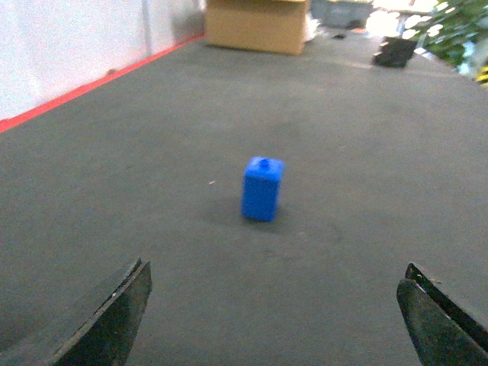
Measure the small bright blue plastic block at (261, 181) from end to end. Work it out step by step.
True span ≈ 8.4 cm
Opposite edges: (255, 219), (266, 158)
Apparent span = sqrt((266 - 255)^2 + (219 - 158)^2) = 62 px
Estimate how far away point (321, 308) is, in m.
0.312
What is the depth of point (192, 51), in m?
1.341
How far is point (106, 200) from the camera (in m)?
0.434
